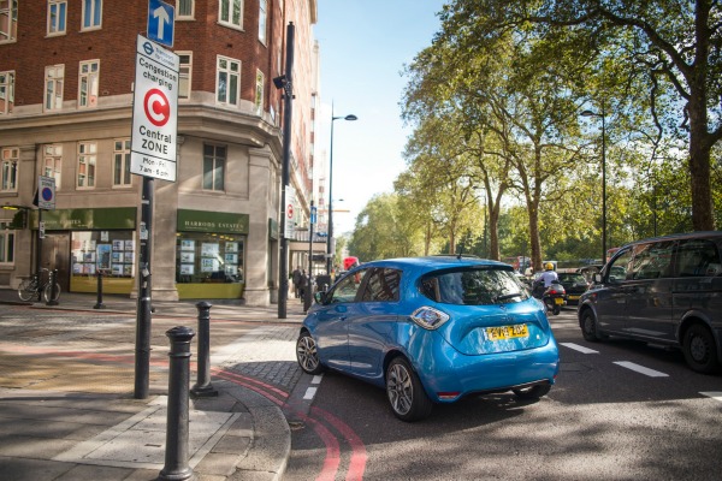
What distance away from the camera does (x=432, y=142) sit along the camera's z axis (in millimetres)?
31656

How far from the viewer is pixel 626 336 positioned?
27.5ft

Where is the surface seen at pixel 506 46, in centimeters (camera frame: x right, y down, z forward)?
(569, -763, 1942)

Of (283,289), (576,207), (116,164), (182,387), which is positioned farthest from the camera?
(576,207)

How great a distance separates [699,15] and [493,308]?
15.3m

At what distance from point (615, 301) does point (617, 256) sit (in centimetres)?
82

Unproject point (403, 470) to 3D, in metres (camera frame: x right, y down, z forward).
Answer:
(0.31, 1.67, 3.59)

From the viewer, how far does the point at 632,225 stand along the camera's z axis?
59.4 metres

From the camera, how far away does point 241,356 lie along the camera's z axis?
26.6 ft

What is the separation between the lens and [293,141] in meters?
33.1

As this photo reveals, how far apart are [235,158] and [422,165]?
17673 millimetres

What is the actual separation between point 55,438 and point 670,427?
517cm

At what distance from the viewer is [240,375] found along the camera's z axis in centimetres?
664

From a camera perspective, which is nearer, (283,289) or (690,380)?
(690,380)

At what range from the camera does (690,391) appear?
5758 millimetres

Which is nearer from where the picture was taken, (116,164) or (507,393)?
(507,393)

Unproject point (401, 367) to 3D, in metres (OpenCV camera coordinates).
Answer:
(0.39, 1.23, 4.78)

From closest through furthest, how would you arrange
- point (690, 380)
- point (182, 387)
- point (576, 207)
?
point (182, 387), point (690, 380), point (576, 207)

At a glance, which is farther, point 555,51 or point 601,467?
point 555,51

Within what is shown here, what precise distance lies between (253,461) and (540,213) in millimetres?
31808

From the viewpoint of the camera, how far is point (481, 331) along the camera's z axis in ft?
14.9

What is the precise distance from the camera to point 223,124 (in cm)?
1884

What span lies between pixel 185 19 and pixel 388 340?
18604mm
